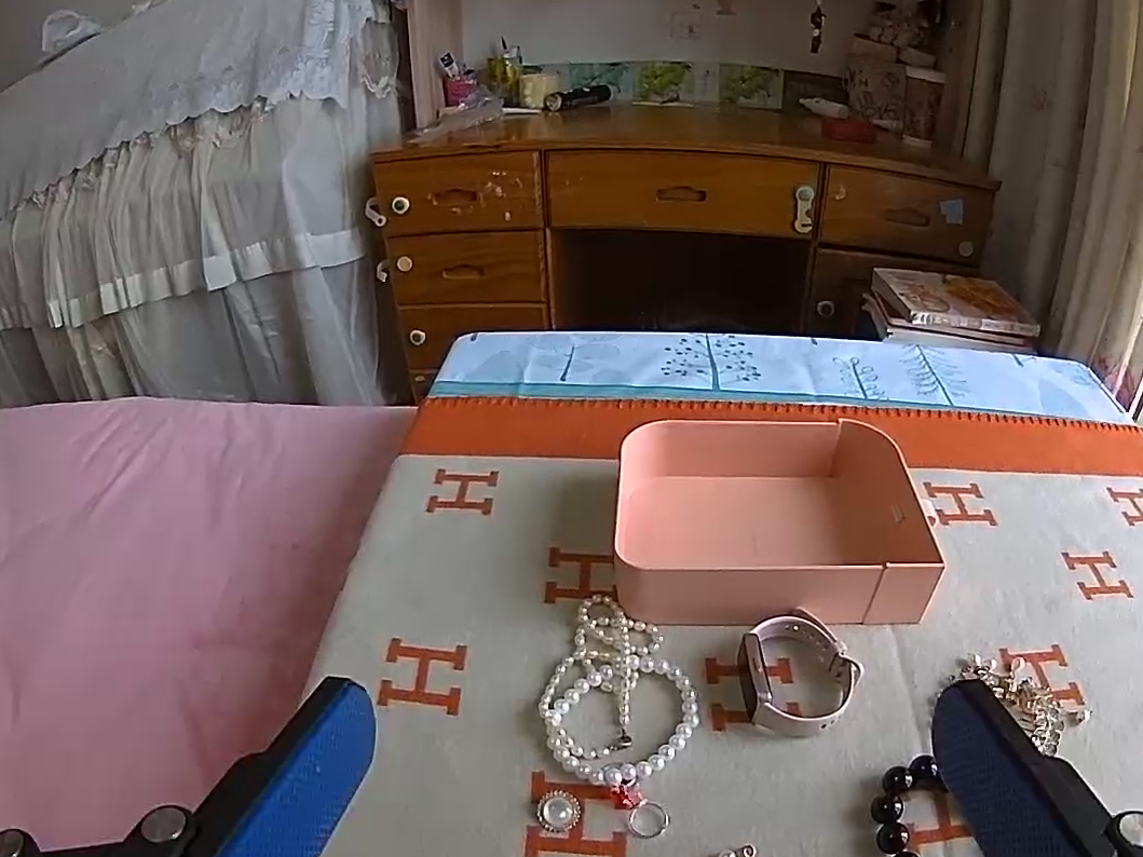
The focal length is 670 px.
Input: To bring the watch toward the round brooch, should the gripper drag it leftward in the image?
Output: Yes
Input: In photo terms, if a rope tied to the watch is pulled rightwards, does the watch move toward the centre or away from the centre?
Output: Away from the centre
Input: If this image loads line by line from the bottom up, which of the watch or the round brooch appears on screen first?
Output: The round brooch
